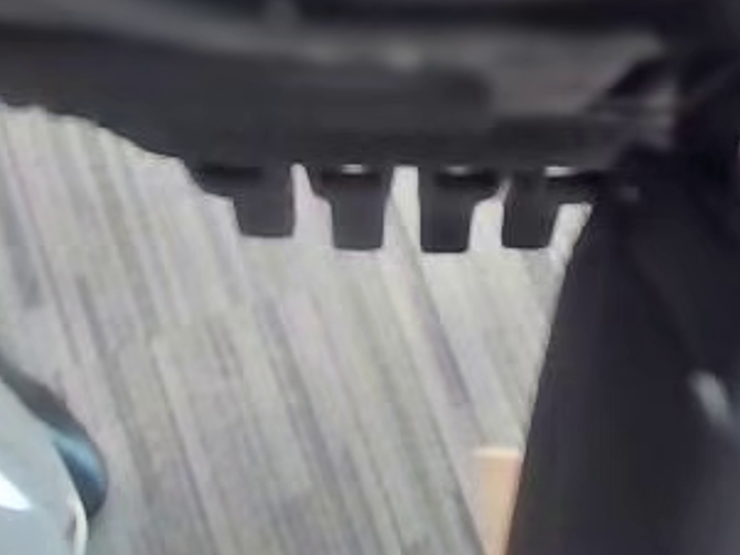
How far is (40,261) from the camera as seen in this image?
0.534 meters

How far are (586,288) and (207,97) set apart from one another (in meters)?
0.034

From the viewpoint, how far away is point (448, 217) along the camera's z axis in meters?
0.128

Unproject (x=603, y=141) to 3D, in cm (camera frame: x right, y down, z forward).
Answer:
(2.1, -1.2, 6.4)

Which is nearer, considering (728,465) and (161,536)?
(728,465)

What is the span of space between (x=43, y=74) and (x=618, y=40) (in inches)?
1.69

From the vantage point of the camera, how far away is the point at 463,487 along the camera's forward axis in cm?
57.8

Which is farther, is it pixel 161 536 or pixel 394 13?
pixel 161 536

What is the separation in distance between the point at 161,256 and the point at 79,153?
9.3 cm

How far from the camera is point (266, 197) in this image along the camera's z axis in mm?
127

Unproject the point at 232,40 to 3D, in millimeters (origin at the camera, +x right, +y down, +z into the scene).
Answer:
(-9, -16, 50)

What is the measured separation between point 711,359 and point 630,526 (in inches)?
0.52

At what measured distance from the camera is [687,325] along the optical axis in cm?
4.7

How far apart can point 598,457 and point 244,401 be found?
518mm

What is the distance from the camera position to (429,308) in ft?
1.921

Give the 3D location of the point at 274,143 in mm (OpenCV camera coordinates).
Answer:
(-10, -13, 74)

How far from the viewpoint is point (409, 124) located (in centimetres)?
6.2

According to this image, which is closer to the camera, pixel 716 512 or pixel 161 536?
pixel 716 512

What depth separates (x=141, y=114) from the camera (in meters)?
0.064

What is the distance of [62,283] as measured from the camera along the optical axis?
0.536 m

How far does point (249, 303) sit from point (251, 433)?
9.6 centimetres
